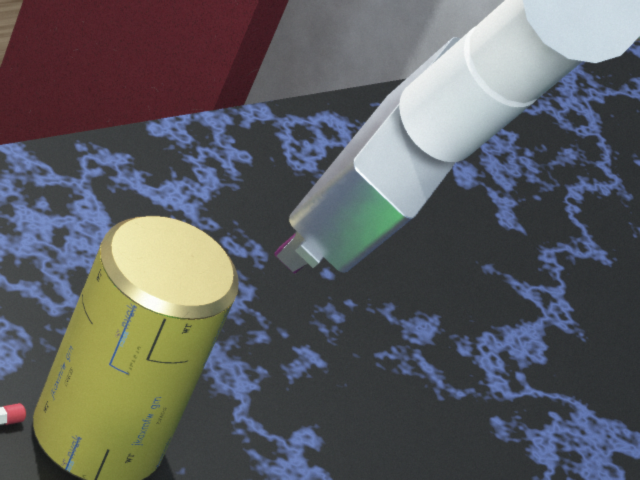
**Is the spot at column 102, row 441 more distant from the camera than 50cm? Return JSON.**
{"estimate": true}

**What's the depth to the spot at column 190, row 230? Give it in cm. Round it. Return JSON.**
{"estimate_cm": 113}

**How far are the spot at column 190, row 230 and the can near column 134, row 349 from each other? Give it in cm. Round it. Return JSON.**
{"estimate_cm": 7}

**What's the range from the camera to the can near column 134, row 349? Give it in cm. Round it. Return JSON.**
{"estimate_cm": 111}

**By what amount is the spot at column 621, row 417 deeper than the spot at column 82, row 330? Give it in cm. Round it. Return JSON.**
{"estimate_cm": 22}

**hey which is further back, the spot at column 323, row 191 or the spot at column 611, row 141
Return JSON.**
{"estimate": "spot at column 611, row 141"}

